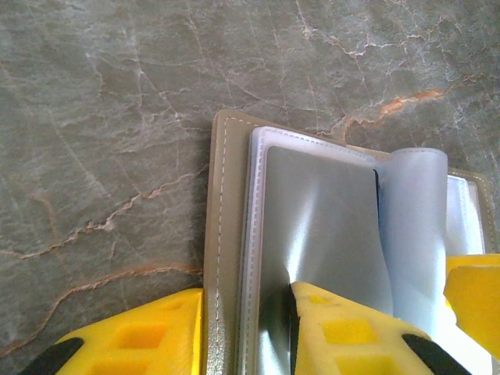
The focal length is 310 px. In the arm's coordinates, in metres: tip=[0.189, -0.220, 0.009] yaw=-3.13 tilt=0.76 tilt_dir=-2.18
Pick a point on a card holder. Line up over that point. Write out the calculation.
Card holder: at (226, 234)
Spot straight below the gripper: (250, 301)
Gap right in the image ~ -0.008 m
Gap up in the image ~ 0.020 m
Image right, in the arm's axes = (cos(yaw), sin(yaw)) = (cos(-3.13), sin(-3.13)) = (-1.000, -0.012)
Image up, in the arm's axes = (-sin(yaw), cos(yaw)) = (0.012, -1.000)
Move = gap right * image right + gap up * image up = -0.008 * (-1.000, -0.012) + 0.020 * (0.012, -1.000) = (0.008, -0.020) m
Target = tip + move = (0.189, -0.220) + (0.008, -0.020) = (0.197, -0.240) m
Length of the move = sqrt(0.008**2 + (-0.020)**2) = 0.022 m
Lined up before the move (within 0.02 m)? 0.022 >= 0.02, so no
